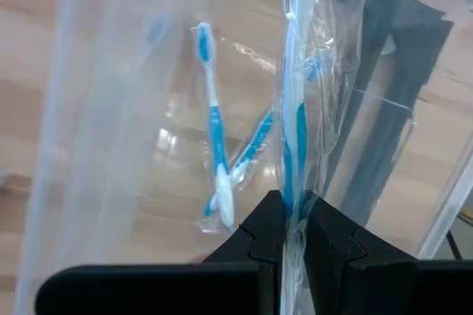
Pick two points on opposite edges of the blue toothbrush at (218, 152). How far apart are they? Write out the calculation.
Physical size ≈ 18.2 cm
Opposite edges: (202, 22), (228, 228)
Apparent size = sqrt((228 - 202)^2 + (228 - 22)^2) = 208 px
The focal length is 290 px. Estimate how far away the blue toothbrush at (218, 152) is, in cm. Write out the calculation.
Depth = focal length * physical size / apparent size = 290 * 18.2 / 208 = 25.4 cm
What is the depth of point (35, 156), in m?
0.232
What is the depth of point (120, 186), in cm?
25.5
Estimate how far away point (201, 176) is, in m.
0.268
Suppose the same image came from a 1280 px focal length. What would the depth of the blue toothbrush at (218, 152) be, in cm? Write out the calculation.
Depth = focal length * physical size / apparent size = 1280 * 18.2 / 208 = 112.0 cm
